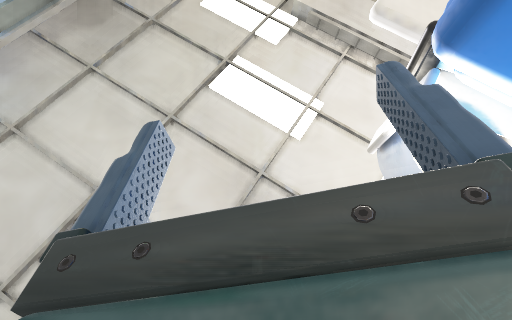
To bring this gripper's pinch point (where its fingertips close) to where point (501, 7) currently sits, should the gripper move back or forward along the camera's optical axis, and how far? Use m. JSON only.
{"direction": "forward", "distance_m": 0.511}

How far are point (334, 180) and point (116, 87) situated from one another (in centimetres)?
192.2

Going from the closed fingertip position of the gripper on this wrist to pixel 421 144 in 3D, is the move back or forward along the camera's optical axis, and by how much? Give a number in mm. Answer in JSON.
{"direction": "back", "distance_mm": 50}

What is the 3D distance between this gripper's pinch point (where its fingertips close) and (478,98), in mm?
1272

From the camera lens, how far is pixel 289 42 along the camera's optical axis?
9.222 ft

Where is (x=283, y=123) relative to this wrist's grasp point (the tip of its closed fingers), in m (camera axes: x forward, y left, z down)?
(2.205, -0.220, -0.273)

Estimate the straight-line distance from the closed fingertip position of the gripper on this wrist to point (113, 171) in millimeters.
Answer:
78

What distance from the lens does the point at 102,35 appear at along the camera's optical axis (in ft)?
8.619

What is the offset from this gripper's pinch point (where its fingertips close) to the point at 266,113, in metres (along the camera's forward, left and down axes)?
(2.233, -0.082, -0.359)

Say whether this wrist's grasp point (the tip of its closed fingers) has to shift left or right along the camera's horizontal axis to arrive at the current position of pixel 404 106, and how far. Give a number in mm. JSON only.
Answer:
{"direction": "right", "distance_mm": 51}

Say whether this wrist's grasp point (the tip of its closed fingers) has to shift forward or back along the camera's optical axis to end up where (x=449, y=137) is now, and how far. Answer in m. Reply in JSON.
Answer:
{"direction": "back", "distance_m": 0.064}

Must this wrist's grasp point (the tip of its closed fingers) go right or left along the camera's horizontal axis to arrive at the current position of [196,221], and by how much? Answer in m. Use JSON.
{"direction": "left", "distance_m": 0.019}

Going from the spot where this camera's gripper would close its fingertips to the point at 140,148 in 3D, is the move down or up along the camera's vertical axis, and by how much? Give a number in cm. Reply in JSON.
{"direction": "down", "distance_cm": 2.0}

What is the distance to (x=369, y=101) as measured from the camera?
2.575 meters

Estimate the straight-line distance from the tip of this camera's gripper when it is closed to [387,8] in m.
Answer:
1.873

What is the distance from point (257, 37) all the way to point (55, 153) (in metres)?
1.992

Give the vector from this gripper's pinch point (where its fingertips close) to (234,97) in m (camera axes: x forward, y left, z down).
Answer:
(2.275, 0.186, -0.500)

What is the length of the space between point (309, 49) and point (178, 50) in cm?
124.0

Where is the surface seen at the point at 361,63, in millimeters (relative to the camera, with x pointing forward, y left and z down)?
(2717, -995, -910)

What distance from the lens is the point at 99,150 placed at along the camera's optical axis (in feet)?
6.982
